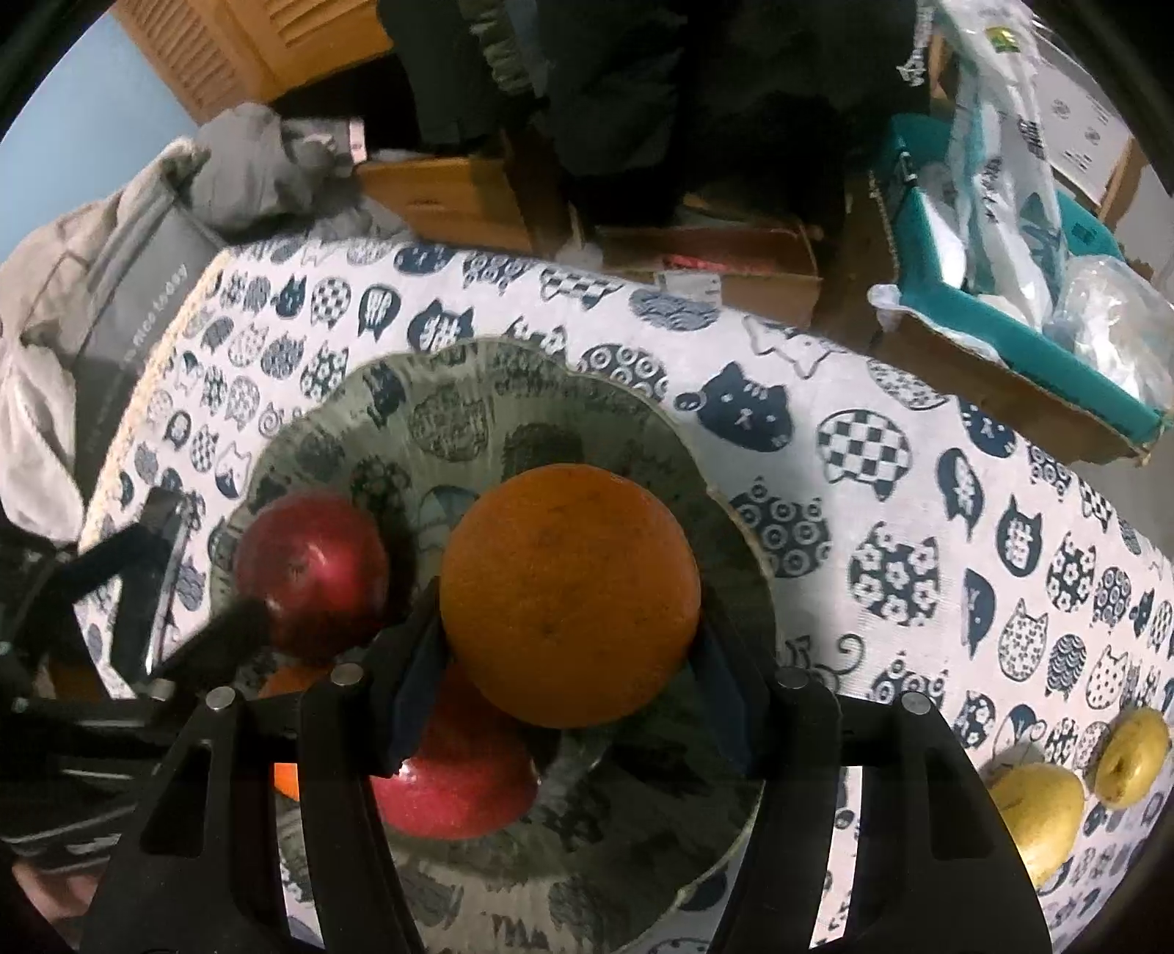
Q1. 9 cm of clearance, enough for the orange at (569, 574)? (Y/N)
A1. Y.

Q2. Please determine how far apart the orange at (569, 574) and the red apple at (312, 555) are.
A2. ~11.3 cm.

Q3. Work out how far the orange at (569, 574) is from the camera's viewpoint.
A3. ~8.9 cm.

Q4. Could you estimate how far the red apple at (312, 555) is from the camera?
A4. ~14.8 cm.

